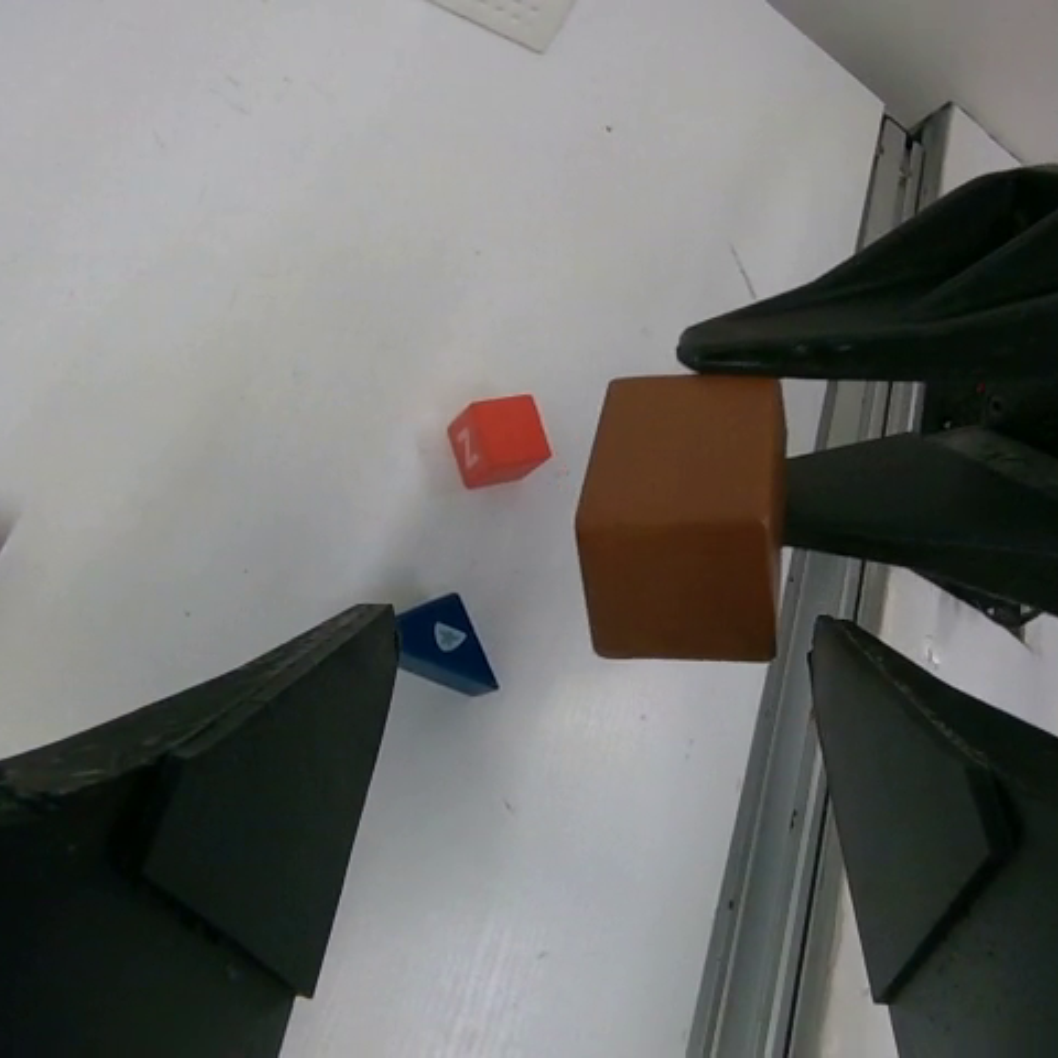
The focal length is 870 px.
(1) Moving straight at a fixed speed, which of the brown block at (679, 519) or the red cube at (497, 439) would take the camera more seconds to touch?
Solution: The red cube
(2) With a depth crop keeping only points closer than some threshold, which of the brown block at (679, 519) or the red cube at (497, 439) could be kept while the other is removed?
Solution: The brown block
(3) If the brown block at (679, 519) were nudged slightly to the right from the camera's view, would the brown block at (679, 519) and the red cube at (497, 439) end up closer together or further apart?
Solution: Further apart
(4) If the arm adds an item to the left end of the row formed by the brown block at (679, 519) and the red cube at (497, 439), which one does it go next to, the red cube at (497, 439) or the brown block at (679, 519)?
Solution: The red cube
